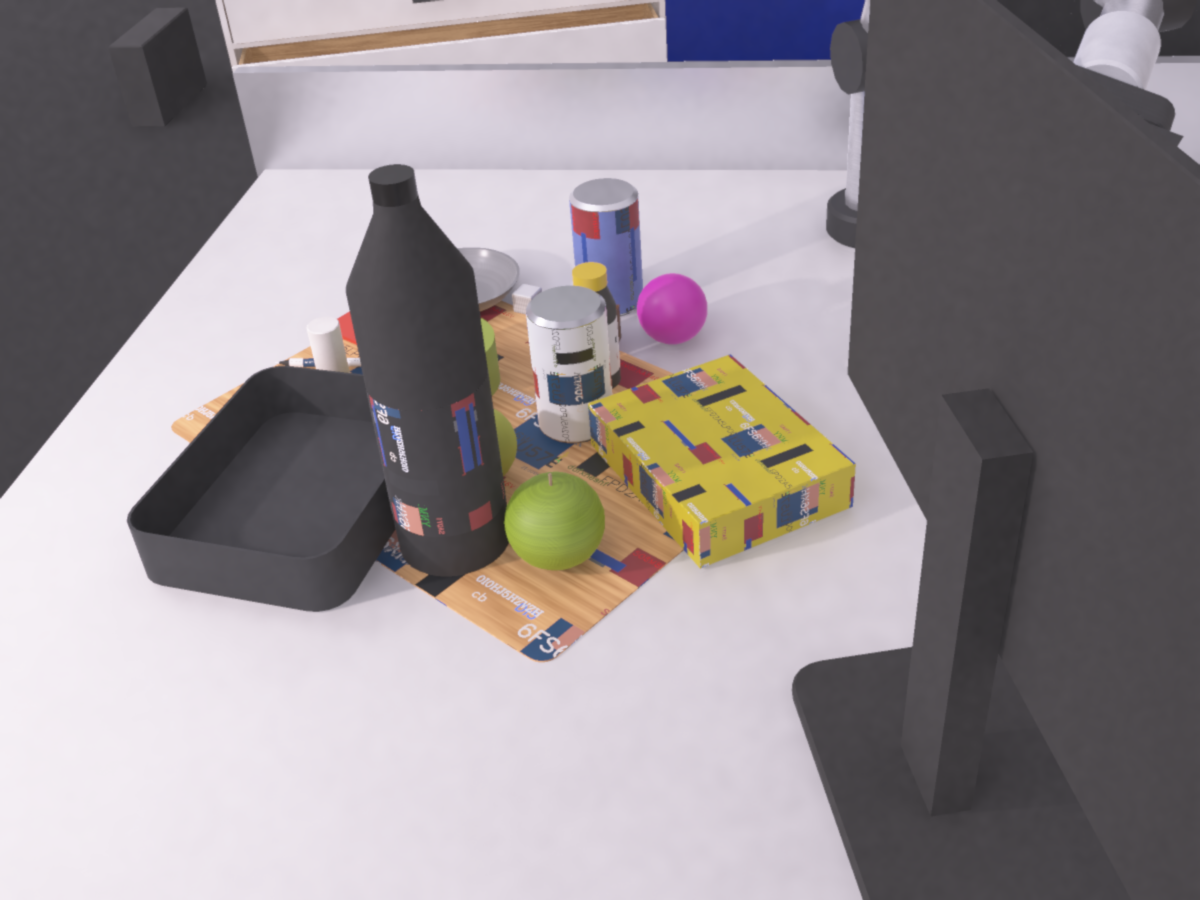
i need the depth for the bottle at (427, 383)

about 87.3cm

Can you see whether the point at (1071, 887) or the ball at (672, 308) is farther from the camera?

the ball at (672, 308)

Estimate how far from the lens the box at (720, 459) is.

about 100.0cm

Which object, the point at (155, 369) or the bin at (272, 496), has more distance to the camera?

the point at (155, 369)

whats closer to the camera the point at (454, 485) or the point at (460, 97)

the point at (454, 485)

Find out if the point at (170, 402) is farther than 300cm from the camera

no

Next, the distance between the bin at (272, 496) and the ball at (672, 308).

about 39.3cm

